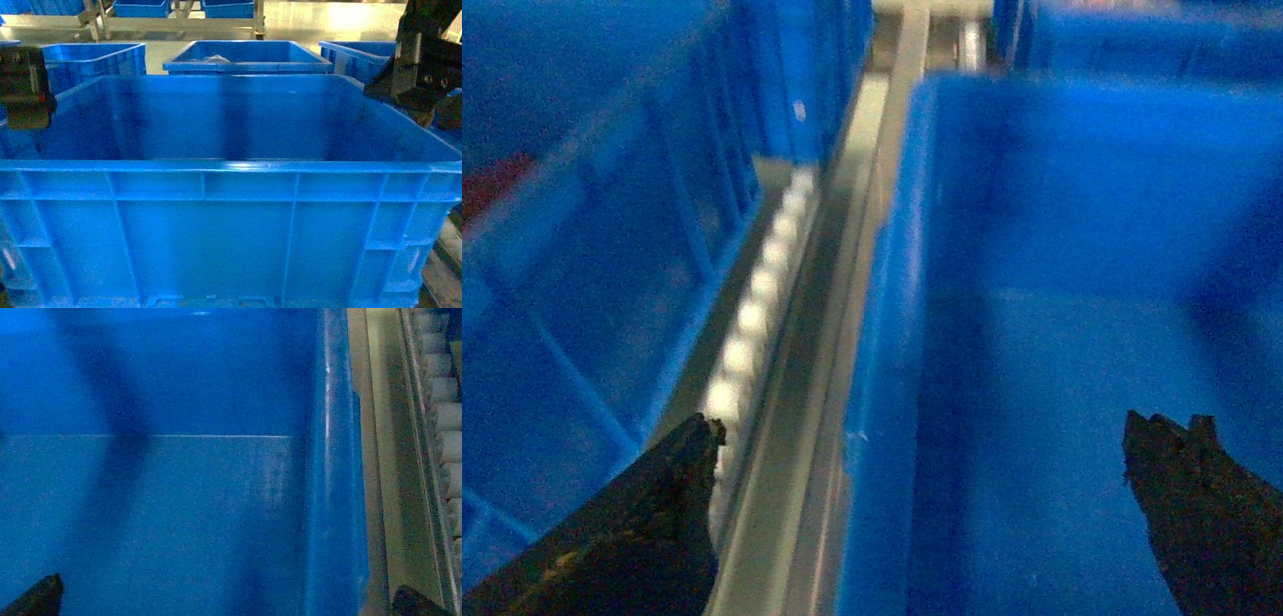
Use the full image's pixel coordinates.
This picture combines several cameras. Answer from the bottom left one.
Should the jaws be shifted right to match up with the roller track at x=459, y=477? Answer: yes
How far does the arm still need to advance before the fingertips are even with the roller track at x=459, y=477 (m)? Answer: Looking down the gripper's axis, the fingertips are behind the roller track at x=459, y=477 by 0.227 m.
